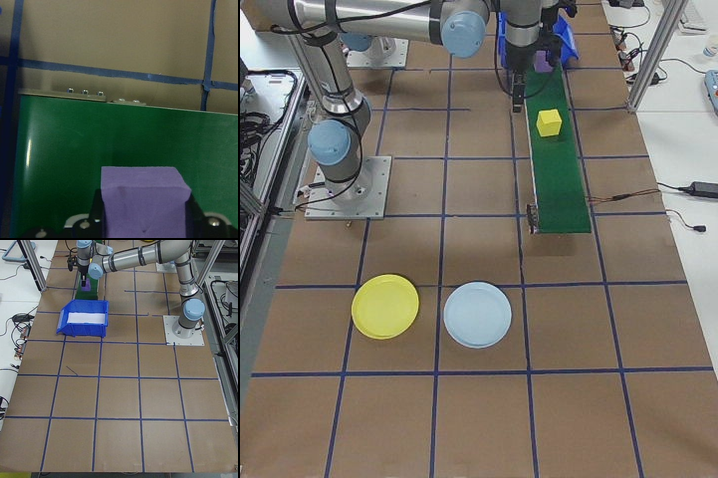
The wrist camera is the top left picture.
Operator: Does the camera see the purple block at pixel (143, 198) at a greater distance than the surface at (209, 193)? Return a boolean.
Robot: False
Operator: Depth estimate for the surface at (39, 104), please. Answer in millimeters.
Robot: 208 mm
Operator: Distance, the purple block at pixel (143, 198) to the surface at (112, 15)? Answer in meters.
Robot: 0.230 m
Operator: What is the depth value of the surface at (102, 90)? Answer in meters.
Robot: 0.285 m
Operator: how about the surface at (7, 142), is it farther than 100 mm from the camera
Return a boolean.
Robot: True
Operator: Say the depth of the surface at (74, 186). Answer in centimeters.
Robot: 21.3 cm
